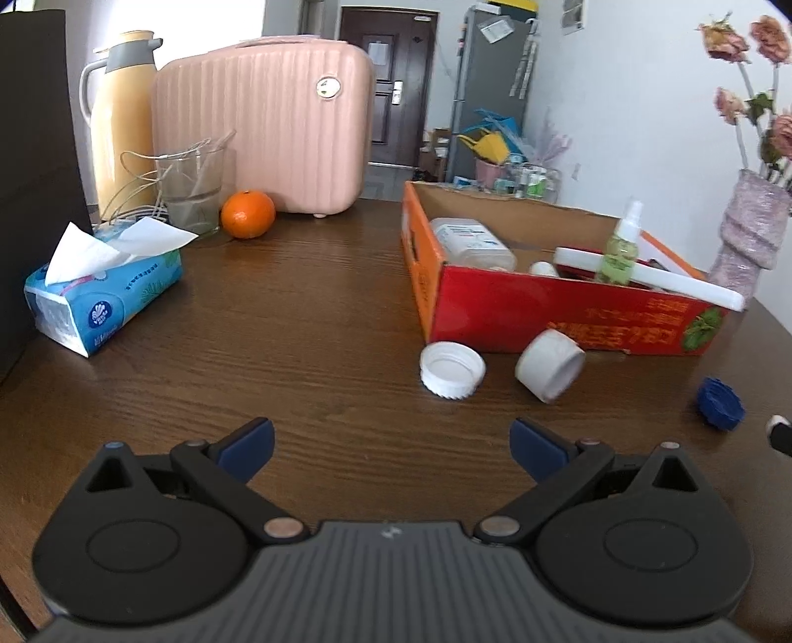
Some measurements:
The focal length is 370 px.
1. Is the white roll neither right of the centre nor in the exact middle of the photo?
No.
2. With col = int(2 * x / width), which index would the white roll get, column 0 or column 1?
Column 1.
